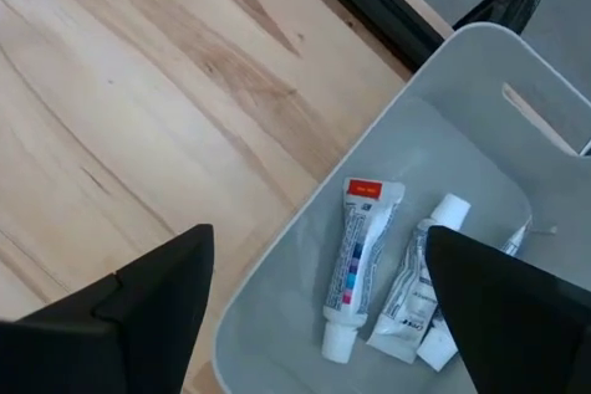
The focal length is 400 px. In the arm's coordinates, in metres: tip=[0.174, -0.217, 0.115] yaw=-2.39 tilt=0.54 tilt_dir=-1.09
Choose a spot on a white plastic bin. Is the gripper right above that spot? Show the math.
White plastic bin: at (581, 256)
Spot straight below the gripper: (265, 237)
Gap right in the picture ≈ 0.164 m
Gap up in the picture ≈ -0.009 m
Picture right, in the arm's axes = (cos(yaw), sin(yaw)) = (cos(-2.39), sin(-2.39)) = (-0.731, -0.683)
Picture up, in the arm's axes = (-sin(yaw), cos(yaw)) = (0.683, -0.731)
Move = gap right * picture right + gap up * picture up = 0.164 * (-0.731, -0.683) + (-0.009) * (0.683, -0.731) = (-0.126, -0.105) m
Target = tip + move = (0.174, -0.217) + (-0.126, -0.105) = (0.048, -0.322) m
Length of the move = sqrt((-0.126)^2 + (-0.105)^2) = 0.164 m
Lined up (within 0.02 m)? 0.164 >= 0.02, so no
